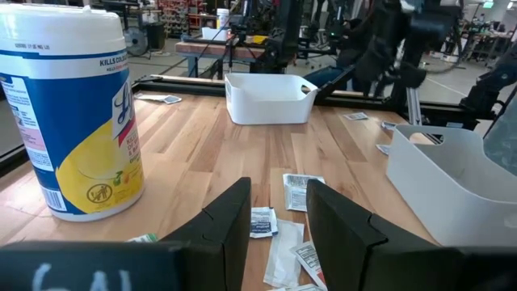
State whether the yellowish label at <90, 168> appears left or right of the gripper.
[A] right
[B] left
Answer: B
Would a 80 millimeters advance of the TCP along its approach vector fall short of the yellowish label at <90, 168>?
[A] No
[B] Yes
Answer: B
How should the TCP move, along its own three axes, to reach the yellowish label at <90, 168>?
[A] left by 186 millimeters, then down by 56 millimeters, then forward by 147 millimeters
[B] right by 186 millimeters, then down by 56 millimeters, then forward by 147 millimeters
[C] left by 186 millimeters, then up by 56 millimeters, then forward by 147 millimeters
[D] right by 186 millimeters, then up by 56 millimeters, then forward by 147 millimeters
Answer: A
